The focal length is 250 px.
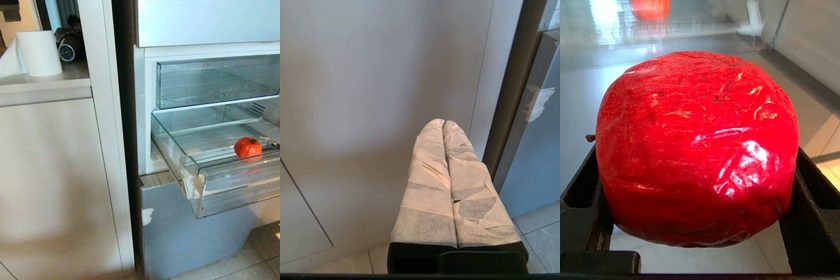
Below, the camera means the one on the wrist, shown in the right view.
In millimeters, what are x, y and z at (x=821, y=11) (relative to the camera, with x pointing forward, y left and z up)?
(367, -164, 176)

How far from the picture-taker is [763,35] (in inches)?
18.23

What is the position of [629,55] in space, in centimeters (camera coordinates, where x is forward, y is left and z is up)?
(37.9, 10.8, 13.0)

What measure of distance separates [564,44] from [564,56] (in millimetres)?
17

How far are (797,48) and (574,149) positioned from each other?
0.569 m

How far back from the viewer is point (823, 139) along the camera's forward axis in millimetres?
1295

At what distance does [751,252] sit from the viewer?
105.8 centimetres

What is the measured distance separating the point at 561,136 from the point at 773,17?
0.540 metres

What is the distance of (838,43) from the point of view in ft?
1.162

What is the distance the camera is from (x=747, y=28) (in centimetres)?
44.9

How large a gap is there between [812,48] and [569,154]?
605mm

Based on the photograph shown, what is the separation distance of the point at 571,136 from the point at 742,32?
1.551 ft

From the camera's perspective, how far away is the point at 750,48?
46.5 centimetres

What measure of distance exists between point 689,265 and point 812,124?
2.572 feet

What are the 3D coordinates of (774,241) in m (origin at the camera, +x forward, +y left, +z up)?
(1.107, -0.310, -0.428)

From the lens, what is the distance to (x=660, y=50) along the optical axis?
39.2 centimetres

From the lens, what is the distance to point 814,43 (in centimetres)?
38.7

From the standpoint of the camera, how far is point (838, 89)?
1.219 feet
